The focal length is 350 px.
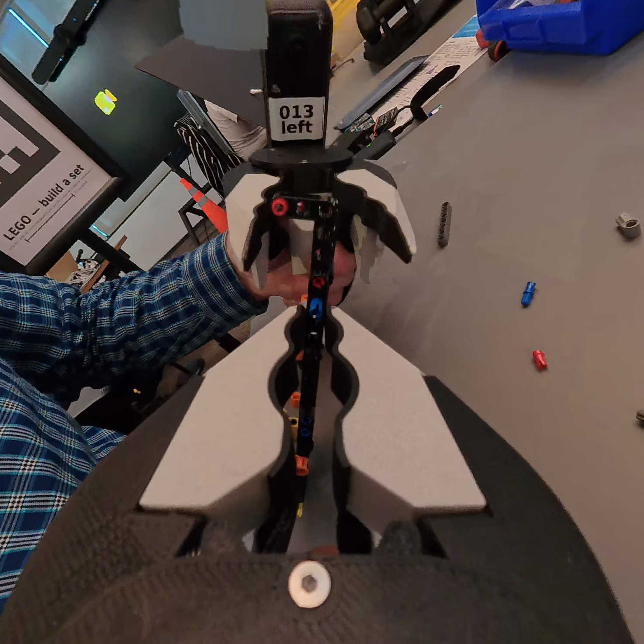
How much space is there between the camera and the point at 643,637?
11.8 centimetres

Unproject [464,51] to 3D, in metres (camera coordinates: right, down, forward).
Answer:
(0.241, -0.462, 0.635)

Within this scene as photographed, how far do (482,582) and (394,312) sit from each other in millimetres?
263

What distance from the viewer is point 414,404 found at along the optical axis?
86 mm

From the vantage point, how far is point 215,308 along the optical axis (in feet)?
1.114

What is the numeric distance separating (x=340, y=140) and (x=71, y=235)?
1.660 feet

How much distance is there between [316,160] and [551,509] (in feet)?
0.767

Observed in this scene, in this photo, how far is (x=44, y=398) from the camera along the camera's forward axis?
11.84 inches

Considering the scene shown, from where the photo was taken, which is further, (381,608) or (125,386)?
(125,386)

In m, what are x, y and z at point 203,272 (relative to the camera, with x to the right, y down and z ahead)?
(-0.112, -0.046, 0.327)

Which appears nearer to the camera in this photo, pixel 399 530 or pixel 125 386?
pixel 399 530

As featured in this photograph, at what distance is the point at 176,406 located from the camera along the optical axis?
0.082 meters

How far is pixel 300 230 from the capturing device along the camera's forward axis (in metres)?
0.246

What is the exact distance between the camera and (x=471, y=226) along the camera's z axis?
0.313 m

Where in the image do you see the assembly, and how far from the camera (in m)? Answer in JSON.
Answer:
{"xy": [314, 331], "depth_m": 0.134}

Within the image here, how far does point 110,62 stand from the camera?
2.971 m

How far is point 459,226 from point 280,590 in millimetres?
328
